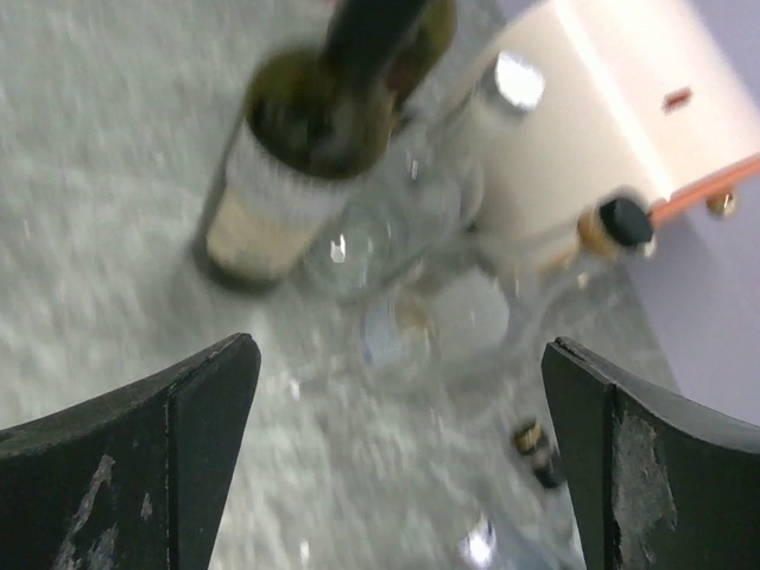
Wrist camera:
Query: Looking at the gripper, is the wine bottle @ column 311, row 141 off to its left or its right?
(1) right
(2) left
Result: (2)
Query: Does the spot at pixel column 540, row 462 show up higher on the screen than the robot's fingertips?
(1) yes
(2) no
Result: (2)
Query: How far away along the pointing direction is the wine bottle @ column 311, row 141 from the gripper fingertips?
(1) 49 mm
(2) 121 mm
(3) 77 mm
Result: (2)
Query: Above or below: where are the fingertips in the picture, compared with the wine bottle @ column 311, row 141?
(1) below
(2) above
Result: (1)
